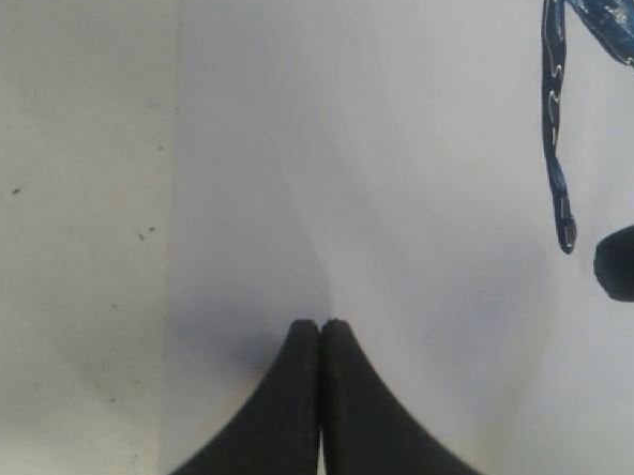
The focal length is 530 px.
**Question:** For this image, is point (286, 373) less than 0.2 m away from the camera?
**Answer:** Yes

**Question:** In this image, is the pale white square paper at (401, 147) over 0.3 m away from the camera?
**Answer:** No

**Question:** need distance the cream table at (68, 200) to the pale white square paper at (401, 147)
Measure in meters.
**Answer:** 0.080 m

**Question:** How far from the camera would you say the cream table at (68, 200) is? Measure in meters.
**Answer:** 0.104 m

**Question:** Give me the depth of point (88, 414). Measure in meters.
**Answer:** 0.112 m

